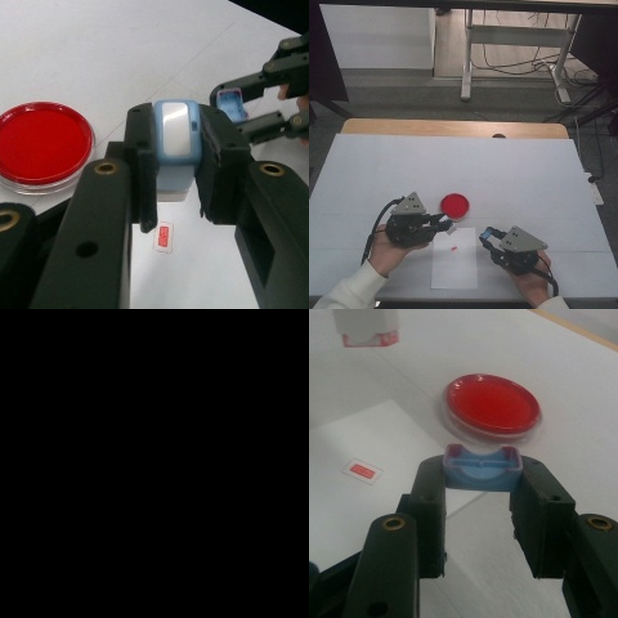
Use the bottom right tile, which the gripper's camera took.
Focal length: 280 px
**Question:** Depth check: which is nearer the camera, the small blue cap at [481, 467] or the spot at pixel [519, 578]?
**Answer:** small blue cap at [481, 467]

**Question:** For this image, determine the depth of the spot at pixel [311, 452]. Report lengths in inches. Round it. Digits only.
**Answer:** 7

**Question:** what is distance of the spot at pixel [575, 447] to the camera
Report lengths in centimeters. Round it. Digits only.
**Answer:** 22

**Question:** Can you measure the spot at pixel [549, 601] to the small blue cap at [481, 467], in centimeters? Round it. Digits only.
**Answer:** 9

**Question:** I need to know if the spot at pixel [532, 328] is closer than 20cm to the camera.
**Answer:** No.

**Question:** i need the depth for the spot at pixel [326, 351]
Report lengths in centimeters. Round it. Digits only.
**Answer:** 25

